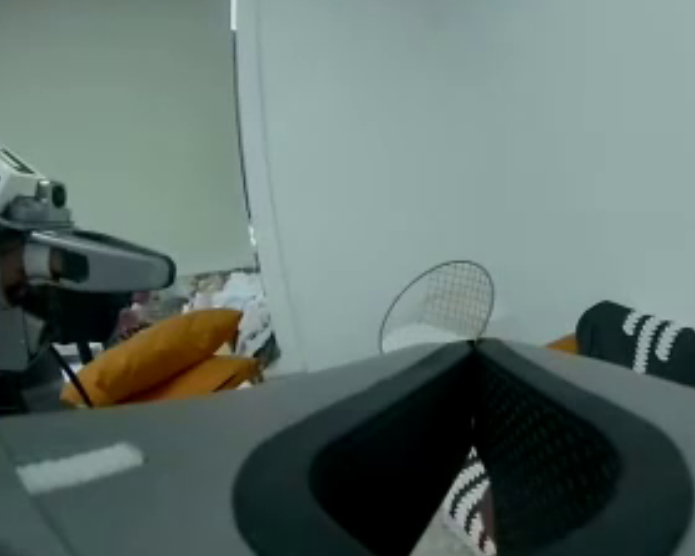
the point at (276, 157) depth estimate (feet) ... 5.5
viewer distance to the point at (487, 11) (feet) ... 3.9
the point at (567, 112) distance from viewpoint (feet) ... 3.2
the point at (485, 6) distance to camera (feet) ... 3.9
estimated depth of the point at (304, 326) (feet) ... 6.2
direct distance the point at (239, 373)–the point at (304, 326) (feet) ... 2.1
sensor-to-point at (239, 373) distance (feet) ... 4.2
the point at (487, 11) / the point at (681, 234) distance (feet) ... 3.9
